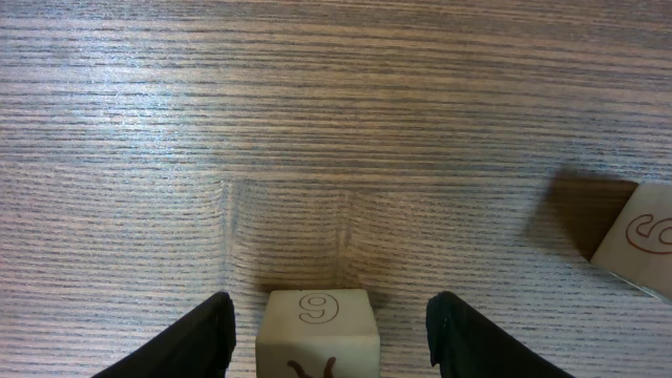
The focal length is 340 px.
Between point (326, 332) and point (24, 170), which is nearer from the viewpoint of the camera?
point (326, 332)

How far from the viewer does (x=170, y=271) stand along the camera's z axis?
11.0 centimetres

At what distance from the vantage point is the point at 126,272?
11.0 cm

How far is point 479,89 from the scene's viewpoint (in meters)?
0.106

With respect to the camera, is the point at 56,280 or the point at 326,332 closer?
the point at 326,332

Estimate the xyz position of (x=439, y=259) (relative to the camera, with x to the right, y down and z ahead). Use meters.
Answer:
(0.033, 0.023, 0.112)

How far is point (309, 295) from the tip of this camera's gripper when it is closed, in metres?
0.013

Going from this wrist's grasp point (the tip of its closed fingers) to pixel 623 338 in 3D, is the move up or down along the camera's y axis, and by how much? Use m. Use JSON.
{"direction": "down", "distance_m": 0.018}

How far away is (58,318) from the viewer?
111 mm

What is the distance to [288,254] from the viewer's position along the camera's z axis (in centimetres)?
11.0

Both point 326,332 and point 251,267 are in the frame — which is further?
point 251,267

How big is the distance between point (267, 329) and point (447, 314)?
0.149 ft

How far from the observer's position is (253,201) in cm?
10.8

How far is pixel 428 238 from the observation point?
111 millimetres

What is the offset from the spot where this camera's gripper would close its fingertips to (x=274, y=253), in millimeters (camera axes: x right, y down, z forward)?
(-20, -13, 15)

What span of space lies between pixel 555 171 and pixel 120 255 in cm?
14.3

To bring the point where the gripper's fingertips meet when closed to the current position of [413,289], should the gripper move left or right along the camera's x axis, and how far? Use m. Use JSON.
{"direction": "right", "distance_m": 0.026}

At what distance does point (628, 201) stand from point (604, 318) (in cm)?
4.1

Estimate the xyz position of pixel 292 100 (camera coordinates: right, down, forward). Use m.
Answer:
(-0.014, -0.028, 0.105)

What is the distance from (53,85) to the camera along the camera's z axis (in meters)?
0.103

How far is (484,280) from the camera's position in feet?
0.372

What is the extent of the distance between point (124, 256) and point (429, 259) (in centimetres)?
9.9

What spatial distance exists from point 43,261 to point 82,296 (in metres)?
0.016

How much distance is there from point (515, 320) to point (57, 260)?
0.153 meters

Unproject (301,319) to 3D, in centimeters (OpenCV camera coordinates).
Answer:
(-1.0, 3.4, 9.0)
